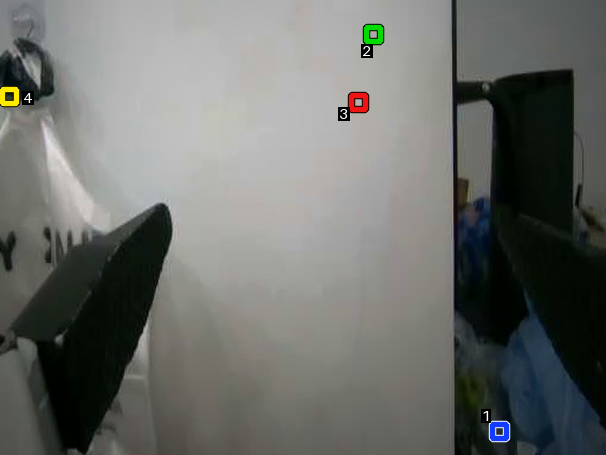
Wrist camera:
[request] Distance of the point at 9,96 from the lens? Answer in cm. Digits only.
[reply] 40.1
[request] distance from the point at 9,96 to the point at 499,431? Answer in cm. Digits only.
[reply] 78.9
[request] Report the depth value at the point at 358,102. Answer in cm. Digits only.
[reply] 47.2
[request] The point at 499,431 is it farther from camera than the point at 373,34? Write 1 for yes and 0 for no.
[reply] 1
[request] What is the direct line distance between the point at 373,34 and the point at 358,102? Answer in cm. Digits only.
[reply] 6.3
